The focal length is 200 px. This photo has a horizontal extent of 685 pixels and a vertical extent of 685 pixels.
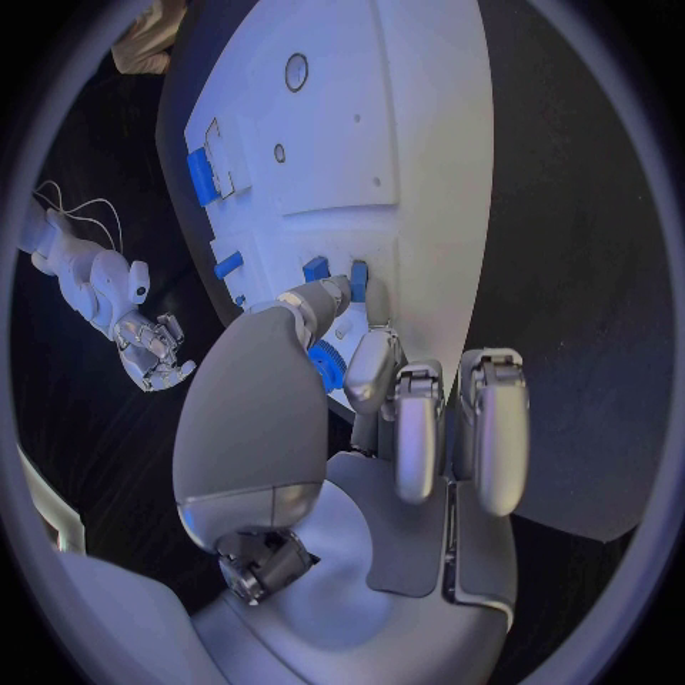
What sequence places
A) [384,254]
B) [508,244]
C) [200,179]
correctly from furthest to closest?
[200,179], [384,254], [508,244]

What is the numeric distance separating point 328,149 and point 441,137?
65mm

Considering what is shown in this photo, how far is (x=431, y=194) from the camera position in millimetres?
85

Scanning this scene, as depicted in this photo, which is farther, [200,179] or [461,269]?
[200,179]

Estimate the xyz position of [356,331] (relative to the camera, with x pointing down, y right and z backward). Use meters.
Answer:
(-0.009, 0.010, -0.187)

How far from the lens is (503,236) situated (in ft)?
0.25

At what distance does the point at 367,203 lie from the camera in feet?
0.34

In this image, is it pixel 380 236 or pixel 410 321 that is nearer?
pixel 380 236

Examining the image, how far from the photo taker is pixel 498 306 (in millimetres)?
95

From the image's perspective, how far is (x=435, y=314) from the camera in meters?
0.12

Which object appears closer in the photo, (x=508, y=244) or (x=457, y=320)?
(x=508, y=244)

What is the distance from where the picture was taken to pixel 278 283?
0.732 feet

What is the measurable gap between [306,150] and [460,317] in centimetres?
13.4

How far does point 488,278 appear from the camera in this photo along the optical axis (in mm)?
91

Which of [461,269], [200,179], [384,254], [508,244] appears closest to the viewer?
[508,244]

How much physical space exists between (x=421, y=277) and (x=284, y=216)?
4.96 inches

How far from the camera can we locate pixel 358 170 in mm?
94

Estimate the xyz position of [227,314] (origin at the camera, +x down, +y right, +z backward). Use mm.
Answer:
(-60, -313, -460)

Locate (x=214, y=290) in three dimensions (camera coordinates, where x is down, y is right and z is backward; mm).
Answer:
(-108, -337, -429)

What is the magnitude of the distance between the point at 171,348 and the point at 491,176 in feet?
1.33

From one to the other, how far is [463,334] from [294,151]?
15.4 centimetres

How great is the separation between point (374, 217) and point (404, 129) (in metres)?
0.05

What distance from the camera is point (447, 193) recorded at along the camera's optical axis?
80mm
